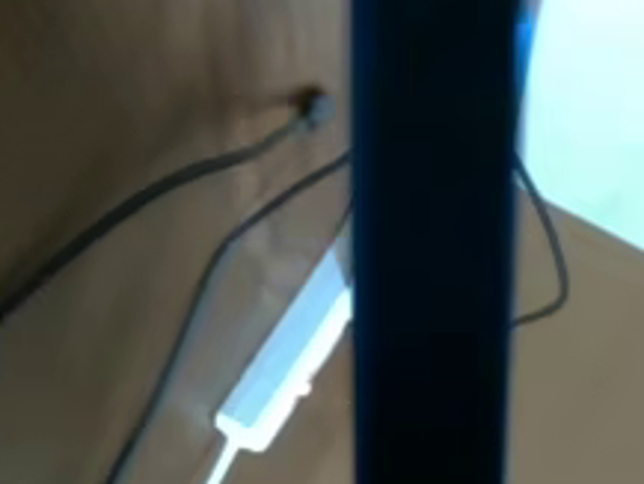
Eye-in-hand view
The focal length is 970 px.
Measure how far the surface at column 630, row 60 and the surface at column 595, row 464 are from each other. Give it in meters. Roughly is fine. 0.42 m
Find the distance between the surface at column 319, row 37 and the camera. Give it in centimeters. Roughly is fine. 39 cm
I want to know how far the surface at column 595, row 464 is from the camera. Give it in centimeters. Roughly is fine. 94 cm
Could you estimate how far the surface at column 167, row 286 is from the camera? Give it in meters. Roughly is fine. 0.39 m
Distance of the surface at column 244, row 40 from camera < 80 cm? yes
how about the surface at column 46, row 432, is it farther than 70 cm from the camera no
